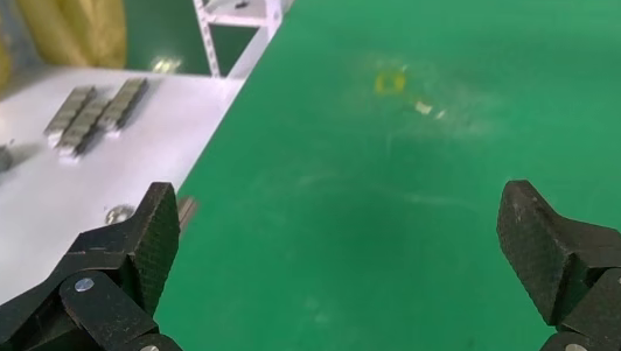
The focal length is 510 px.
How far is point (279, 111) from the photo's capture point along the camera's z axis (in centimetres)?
50.9

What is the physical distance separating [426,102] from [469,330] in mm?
247

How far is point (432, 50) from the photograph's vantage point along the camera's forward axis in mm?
576

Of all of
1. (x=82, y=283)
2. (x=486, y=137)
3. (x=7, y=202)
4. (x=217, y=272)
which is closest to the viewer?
(x=82, y=283)

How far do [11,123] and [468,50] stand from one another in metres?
0.61

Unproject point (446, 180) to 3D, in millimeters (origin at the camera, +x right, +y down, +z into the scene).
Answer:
(114, 4, 431)

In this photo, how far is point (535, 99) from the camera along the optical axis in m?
0.51

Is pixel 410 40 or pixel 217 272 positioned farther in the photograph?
pixel 410 40

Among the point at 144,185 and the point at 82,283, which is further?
the point at 144,185

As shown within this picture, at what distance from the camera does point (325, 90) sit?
0.53 m

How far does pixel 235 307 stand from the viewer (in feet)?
1.16

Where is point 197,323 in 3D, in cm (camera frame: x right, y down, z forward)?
(-7.7, 10.1, 34.6)

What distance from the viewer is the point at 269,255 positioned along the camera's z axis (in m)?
0.38

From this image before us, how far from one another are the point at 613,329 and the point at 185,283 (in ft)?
1.04

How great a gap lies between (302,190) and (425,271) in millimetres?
122

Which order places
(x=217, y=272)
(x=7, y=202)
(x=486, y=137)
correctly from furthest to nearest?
(x=7, y=202) → (x=486, y=137) → (x=217, y=272)

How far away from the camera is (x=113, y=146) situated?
651 mm

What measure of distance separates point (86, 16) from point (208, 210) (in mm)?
517

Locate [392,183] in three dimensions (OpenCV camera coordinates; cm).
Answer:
(6.9, 0.7, 43.1)

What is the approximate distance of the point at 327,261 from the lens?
0.38 m

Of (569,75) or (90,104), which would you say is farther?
(90,104)

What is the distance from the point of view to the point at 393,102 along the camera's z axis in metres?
0.51

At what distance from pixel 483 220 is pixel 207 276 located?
0.22m
